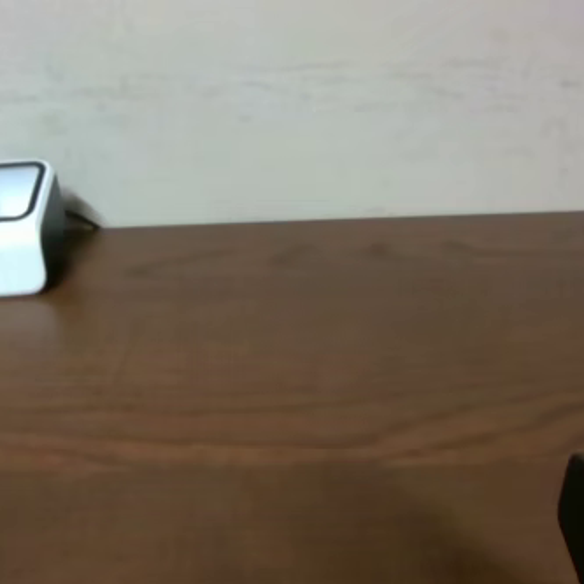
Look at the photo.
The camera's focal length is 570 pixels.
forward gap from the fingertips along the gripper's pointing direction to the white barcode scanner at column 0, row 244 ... 15 in.
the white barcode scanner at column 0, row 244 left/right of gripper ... Left.
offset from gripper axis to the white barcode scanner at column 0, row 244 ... Left: 8 in, down: 3 in.
